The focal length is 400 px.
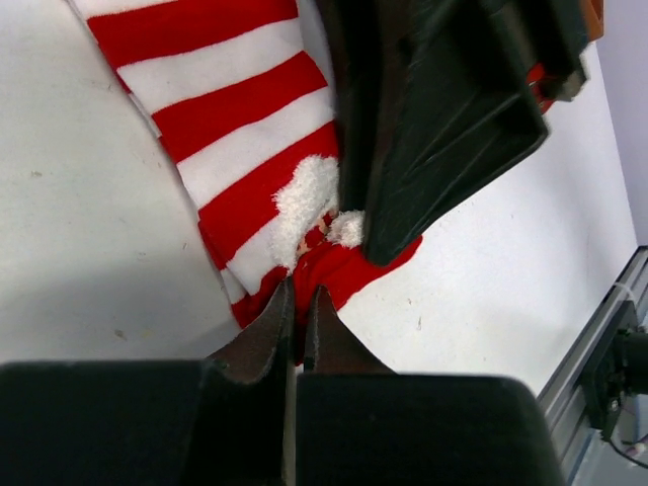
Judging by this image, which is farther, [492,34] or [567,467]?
[567,467]

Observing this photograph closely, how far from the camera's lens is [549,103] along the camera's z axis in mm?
142

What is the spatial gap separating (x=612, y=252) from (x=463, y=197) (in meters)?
0.45

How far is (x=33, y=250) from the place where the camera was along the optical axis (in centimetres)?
10.6

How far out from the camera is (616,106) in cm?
57.8

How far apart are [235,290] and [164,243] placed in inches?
1.15

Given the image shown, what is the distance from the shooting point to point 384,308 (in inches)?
7.76

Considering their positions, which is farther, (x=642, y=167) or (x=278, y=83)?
(x=642, y=167)

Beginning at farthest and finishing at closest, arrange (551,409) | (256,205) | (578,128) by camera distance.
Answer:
(578,128)
(551,409)
(256,205)

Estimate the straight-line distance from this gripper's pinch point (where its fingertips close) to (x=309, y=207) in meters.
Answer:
0.03

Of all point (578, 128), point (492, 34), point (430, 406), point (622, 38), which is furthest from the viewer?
point (622, 38)

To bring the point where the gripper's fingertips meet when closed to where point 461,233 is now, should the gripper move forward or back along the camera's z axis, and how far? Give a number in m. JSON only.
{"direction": "forward", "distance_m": 0.104}

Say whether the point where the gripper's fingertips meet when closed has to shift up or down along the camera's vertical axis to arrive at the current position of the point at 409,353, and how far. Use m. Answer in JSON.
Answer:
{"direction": "down", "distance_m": 0.039}

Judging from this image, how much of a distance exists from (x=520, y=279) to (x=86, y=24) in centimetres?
30.6

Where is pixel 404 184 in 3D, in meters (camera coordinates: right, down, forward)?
(0.029, -0.022, 0.143)

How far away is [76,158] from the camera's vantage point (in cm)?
11.6

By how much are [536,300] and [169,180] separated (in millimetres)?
299

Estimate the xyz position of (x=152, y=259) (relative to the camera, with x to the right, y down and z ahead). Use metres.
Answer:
(-0.055, 0.005, 0.127)

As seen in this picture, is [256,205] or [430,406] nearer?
[430,406]

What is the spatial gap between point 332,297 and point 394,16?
0.10 meters

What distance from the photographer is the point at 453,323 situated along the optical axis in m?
0.24

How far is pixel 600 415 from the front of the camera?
0.36 metres

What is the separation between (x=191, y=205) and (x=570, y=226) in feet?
1.29

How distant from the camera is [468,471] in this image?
0.03m

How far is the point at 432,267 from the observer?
228mm

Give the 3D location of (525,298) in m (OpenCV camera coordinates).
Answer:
(0.159, 0.041, 0.307)

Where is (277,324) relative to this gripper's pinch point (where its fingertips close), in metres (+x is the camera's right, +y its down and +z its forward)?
(-0.005, 0.002, -0.049)
